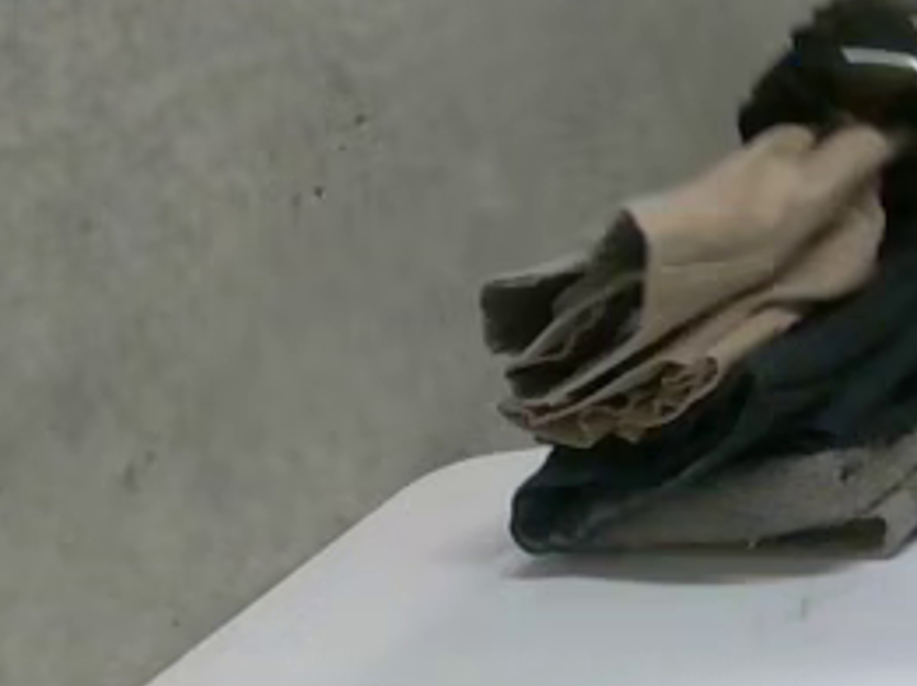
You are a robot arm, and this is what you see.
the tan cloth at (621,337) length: 18.6 cm.
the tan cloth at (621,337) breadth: 7.2 cm.
